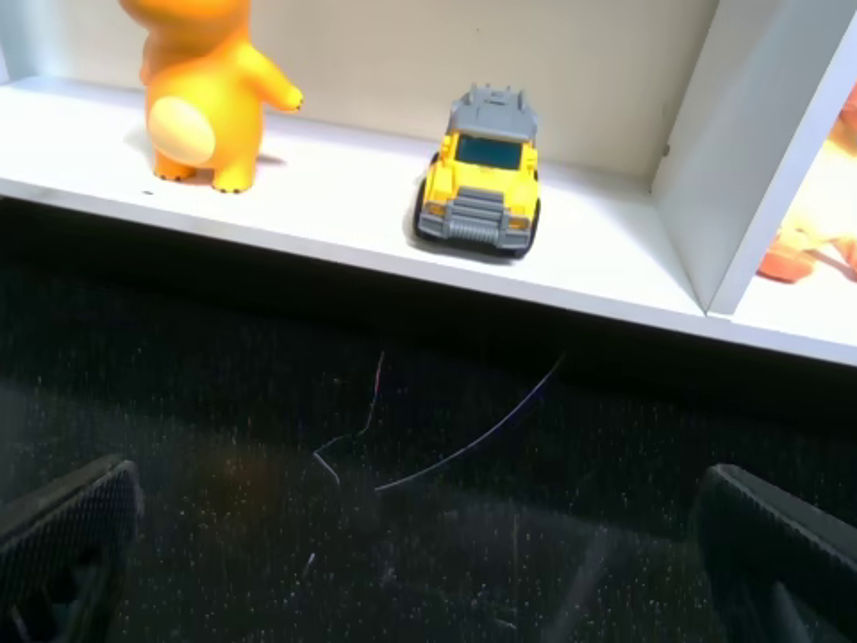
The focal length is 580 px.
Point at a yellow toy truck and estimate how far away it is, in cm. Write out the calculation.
Location: (479, 195)
Endpoints: (434, 157), (537, 178)
Span in pixels = sqrt((537 - 434)^2 + (178 - 157)^2) = 105 px
Real span ≈ 5.3 cm
Depth = focal length * real span / span in pixels = 580 * 5.3 / 105 = 29.3 cm
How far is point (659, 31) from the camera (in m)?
0.38
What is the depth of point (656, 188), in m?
0.40
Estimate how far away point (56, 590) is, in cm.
7.9
